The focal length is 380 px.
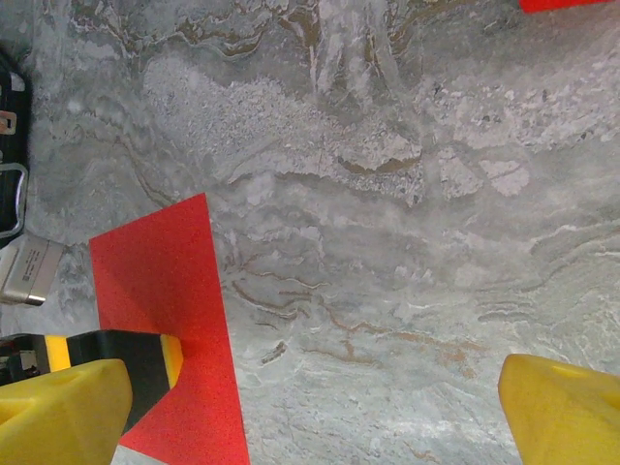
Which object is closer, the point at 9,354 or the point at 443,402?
the point at 443,402

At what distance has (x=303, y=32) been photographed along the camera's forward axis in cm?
18.4

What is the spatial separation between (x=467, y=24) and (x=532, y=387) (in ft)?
0.40

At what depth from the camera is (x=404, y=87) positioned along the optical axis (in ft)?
0.50

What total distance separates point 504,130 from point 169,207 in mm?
221

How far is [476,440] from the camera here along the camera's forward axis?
0.477 ft

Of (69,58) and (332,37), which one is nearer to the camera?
(332,37)

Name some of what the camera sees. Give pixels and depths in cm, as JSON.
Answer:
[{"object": "sheet", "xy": [160, 291], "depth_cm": 28.7}]

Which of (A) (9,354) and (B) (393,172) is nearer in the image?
(B) (393,172)

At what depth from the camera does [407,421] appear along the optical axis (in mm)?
164

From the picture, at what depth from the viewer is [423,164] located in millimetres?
151

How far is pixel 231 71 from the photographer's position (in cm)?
21.9

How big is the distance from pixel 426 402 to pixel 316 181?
0.362ft

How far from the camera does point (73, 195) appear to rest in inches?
15.13

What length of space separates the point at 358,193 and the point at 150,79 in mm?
198

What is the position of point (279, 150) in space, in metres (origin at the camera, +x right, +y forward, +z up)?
(-0.017, 0.200, 0.043)

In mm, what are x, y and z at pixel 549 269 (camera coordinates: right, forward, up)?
(80, 126, -12)

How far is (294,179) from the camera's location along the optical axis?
0.19 meters
